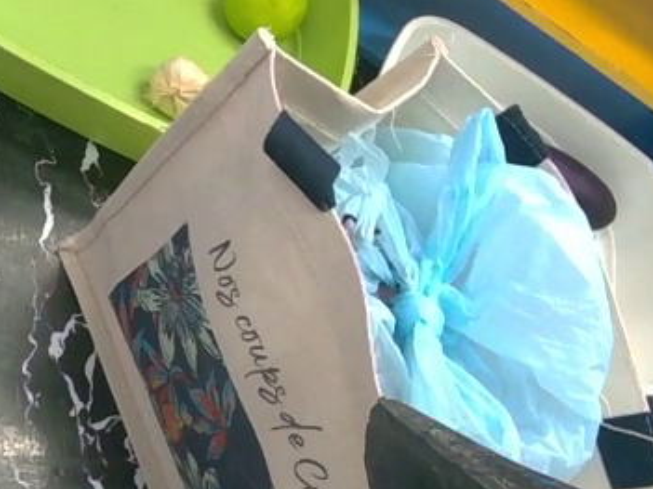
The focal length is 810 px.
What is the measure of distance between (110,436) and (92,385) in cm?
3.8

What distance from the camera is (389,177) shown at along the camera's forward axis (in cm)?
48.3

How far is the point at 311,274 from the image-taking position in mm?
392

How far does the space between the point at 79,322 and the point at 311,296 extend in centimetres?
24.0

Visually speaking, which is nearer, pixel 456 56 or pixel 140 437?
pixel 140 437

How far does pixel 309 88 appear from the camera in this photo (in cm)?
41.6

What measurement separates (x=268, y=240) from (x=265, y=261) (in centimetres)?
1.1

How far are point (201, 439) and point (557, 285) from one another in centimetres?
20.7

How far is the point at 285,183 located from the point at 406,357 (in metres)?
0.113

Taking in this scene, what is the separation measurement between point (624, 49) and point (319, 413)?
57.2 centimetres

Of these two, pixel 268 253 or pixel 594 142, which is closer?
pixel 268 253

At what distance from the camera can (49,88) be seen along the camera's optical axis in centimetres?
56.1

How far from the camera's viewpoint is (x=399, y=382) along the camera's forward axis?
1.290 ft

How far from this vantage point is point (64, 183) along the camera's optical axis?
23.64 inches

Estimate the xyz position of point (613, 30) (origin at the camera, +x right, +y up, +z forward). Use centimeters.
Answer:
(25.4, 19.4, 83.5)

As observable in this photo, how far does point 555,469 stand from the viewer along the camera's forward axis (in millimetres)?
434

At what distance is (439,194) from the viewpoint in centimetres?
45.6

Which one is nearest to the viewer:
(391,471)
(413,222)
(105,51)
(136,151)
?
(391,471)

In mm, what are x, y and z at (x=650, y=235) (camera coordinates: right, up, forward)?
(307, 6, 879)

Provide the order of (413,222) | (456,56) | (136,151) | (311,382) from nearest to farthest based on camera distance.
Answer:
(311,382)
(413,222)
(136,151)
(456,56)

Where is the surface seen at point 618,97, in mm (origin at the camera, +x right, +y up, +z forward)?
(280, 143, 898)

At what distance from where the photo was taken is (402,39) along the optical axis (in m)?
0.780

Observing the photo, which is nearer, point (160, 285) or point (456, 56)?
point (160, 285)
